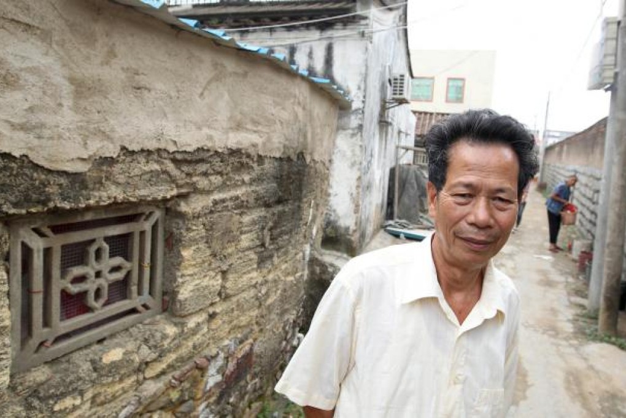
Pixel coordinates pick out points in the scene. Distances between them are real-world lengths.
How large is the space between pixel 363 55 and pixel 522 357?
4436 millimetres

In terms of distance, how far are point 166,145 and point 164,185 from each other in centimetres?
20

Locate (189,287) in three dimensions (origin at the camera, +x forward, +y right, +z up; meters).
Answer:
(2.60, -0.70, -0.45)

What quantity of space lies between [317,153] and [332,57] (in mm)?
2878

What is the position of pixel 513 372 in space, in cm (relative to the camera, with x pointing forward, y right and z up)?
(174, 76, -62)

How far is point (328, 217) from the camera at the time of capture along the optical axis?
23.1 feet

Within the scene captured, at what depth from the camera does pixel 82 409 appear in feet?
6.53

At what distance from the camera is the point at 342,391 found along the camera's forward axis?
1.56m

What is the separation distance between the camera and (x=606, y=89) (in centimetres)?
572

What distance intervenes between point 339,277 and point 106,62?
50.9 inches

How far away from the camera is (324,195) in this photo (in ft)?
16.8

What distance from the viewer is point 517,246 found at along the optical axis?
32.2 ft

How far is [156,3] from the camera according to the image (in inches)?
76.0

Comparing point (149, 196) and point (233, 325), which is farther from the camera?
point (233, 325)

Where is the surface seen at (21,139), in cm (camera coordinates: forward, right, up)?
(156, -99, 24)

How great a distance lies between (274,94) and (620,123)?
4333 millimetres

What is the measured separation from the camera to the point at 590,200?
9.16 m

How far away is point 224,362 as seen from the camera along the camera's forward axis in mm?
3039

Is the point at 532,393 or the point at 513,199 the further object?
the point at 532,393

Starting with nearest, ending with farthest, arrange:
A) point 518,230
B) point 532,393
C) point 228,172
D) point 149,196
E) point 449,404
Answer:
point 449,404
point 149,196
point 228,172
point 532,393
point 518,230

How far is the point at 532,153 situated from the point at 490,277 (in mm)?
458

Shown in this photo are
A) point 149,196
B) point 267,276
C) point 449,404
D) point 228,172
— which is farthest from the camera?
point 267,276

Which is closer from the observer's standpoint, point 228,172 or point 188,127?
point 188,127
